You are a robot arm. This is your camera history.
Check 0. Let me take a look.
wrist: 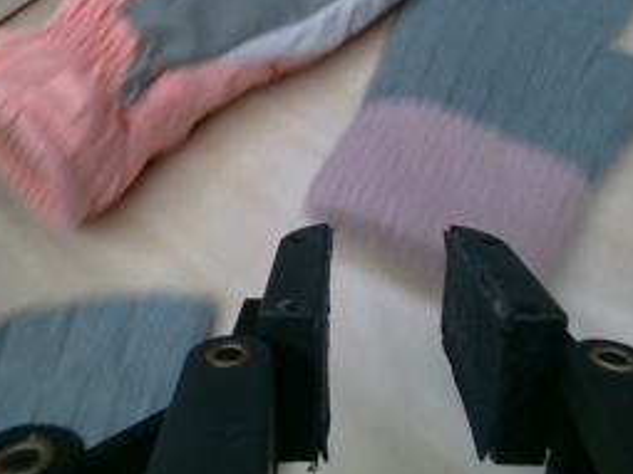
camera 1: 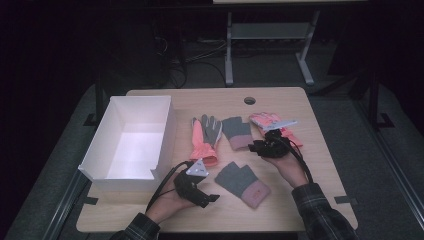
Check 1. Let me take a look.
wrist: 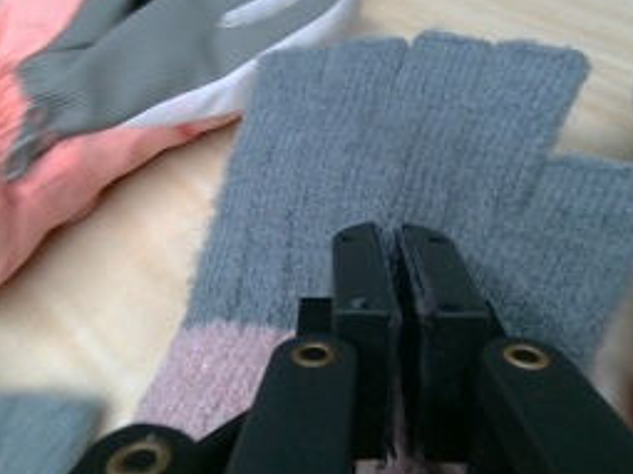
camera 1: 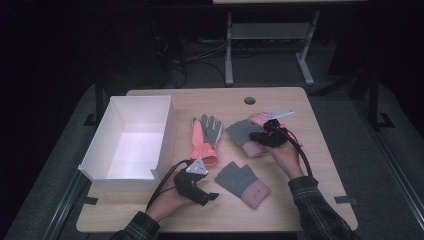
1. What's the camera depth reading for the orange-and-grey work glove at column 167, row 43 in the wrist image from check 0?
Around 19.8 centimeters.
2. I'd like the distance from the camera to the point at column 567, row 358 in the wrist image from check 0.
Around 7.0 centimeters.
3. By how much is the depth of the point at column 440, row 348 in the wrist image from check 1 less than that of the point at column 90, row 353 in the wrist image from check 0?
11.1 centimeters.
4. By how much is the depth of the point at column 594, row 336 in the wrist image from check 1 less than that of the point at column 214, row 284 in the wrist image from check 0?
8.9 centimeters.
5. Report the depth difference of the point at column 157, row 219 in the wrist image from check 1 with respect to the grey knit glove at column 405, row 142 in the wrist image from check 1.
Around 6.8 centimeters.
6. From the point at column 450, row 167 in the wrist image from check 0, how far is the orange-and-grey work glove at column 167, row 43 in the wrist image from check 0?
Around 11.3 centimeters.
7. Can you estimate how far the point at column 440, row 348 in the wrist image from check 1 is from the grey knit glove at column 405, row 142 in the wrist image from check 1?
Around 7.2 centimeters.
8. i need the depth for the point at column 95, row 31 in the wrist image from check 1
Around 20.0 centimeters.
